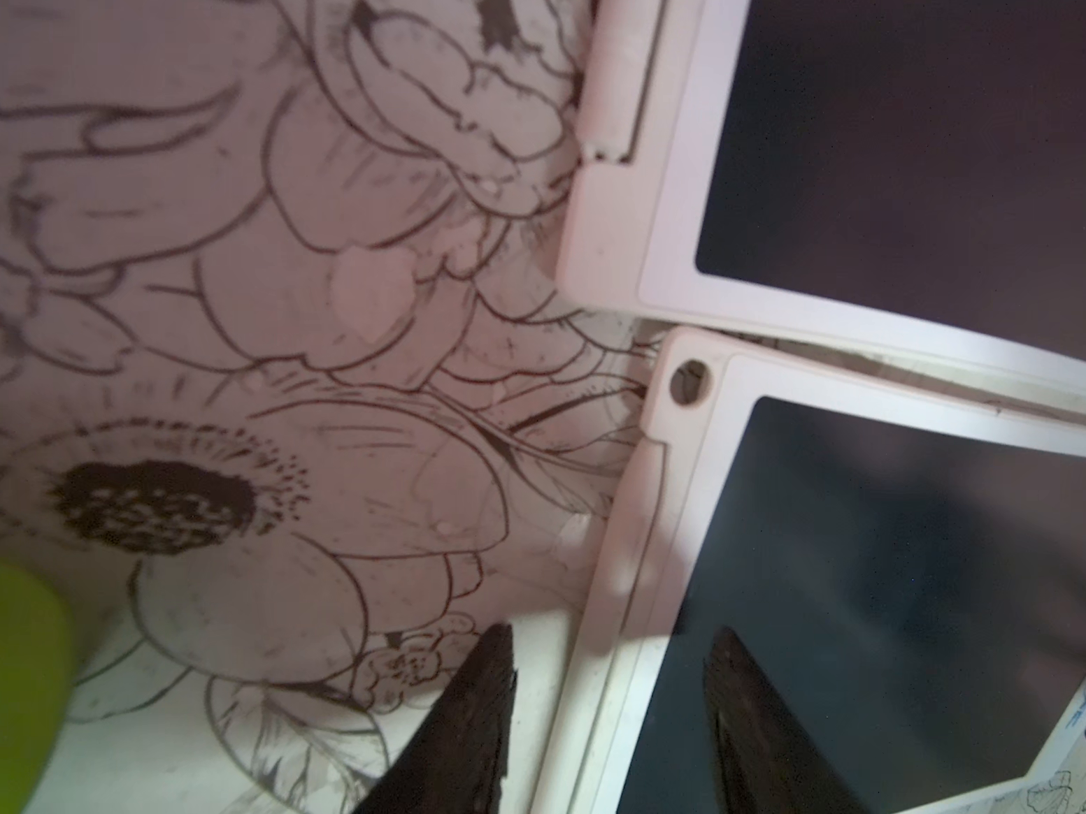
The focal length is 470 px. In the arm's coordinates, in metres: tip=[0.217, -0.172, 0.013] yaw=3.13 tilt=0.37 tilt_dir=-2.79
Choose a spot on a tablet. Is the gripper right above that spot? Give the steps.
Tablet: pixel (936, 553)
Spot straight below the gripper: (611, 647)
Offset right in the picture ≈ 0.091 m
Offset up in the picture ≈ -0.002 m
Picture right, in the arm's axes = (cos(yaw), sin(yaw)) = (cos(3.13), sin(3.13)) = (-1.000, 0.012)
Picture up, in the arm's axes = (-sin(yaw), cos(yaw)) = (-0.012, -1.000)
Move = offset right · picture right + offset up · picture up = 0.091 · (-1.000, 0.012) + (-0.002) · (-0.012, -1.000) = (-0.091, 0.003) m
Goal = tip + move = (0.217, -0.172) + (-0.091, 0.003) = (0.126, -0.169) m
Length of the move = √((-0.091)² + 0.003²) = 0.091 m
Lined up (within 0.02 m)? 0.091 ≥ 0.02, so no
